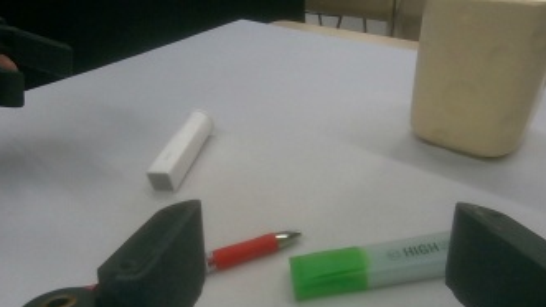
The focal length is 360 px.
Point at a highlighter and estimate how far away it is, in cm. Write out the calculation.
Location: (355, 268)
Endpoints: (369, 247), (375, 287)
Size in the image = sqrt((375 - 369)^2 + (287 - 247)^2) = 40 px
Real size: about 2.2 cm
Distance from the camera = focal length * real size / size in the image = 360 * 2.2 / 40 = 19.8 cm
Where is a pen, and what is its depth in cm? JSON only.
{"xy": [241, 251], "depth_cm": 21.1}
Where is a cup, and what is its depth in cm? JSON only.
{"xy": [490, 40], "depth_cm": 22.5}
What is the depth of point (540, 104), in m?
0.34
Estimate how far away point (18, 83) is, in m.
0.22
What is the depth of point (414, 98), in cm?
28.5
